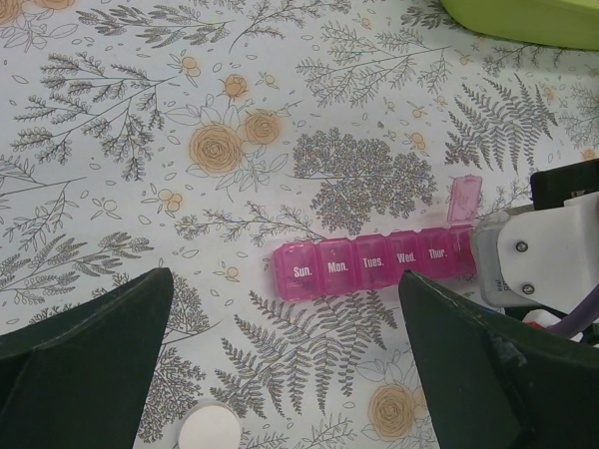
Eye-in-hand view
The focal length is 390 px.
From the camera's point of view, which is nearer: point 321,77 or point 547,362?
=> point 547,362
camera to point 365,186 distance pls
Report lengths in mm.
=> 325
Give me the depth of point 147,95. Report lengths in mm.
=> 284
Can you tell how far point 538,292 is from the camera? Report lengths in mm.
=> 178
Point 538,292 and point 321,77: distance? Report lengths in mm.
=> 238
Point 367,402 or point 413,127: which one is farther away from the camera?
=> point 413,127
